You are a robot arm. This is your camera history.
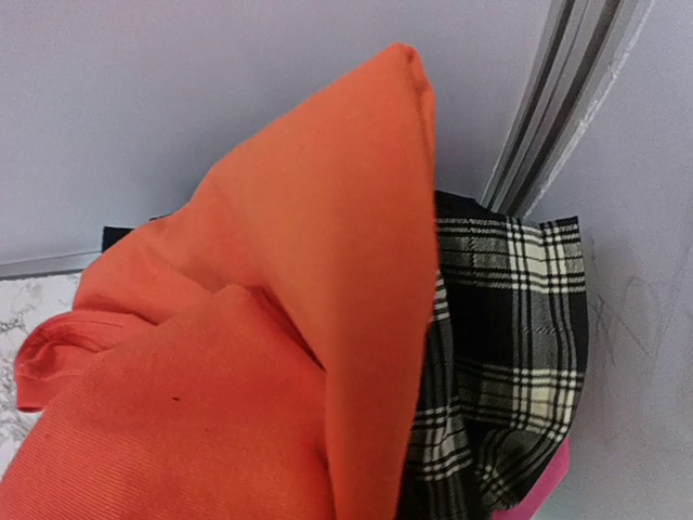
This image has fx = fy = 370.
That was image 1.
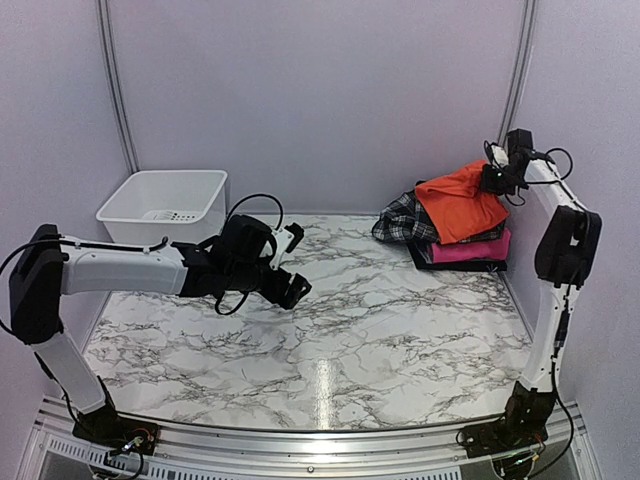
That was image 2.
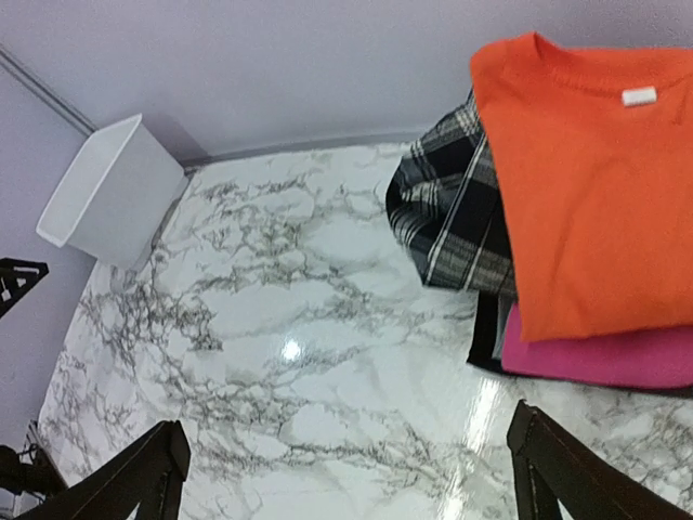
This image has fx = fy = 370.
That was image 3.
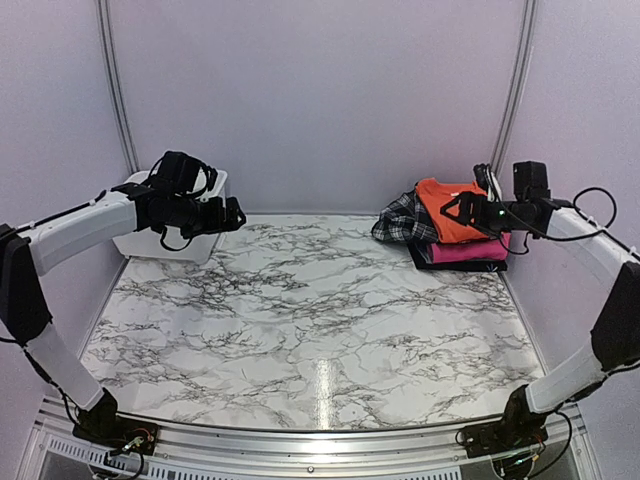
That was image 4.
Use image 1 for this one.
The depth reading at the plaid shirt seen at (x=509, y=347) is 18.3 centimeters.
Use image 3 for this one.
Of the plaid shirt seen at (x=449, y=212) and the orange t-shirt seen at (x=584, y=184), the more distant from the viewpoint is the plaid shirt.
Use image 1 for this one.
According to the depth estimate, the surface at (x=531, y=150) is 23.9 centimeters from the camera.
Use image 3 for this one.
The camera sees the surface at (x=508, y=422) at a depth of 27.3 centimeters.
